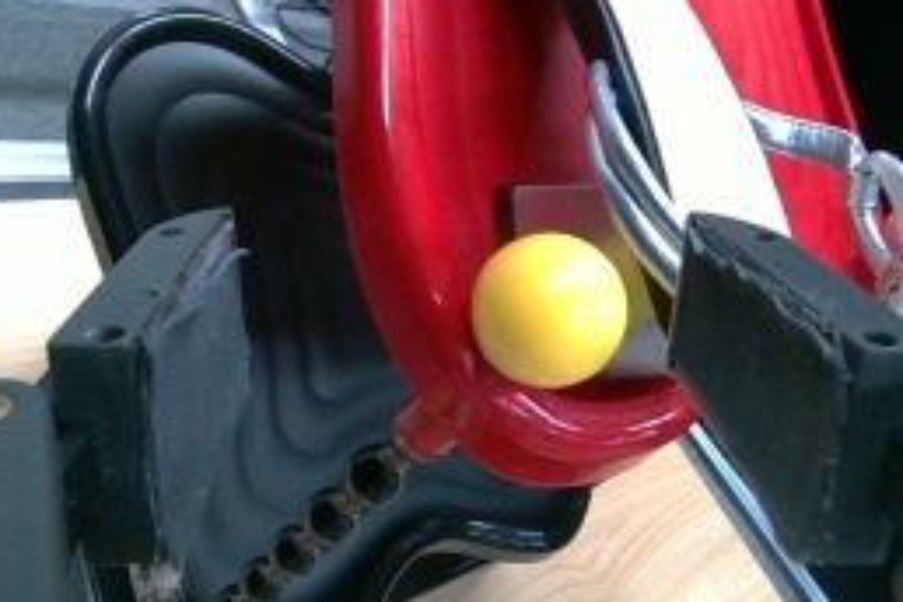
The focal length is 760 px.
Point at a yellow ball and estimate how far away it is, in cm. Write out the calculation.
Position in the image: (551, 306)
Opposite edges: (474, 311), (624, 311)
Size in the image = 624 - 474 = 150 px
Physical size ≈ 3.0 cm
Distance from the camera = focal length × physical size / size in the image = 760 × 3.0 / 150 = 15.2 cm
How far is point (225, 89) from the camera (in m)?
0.364
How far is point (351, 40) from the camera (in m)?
0.173
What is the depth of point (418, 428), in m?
0.179
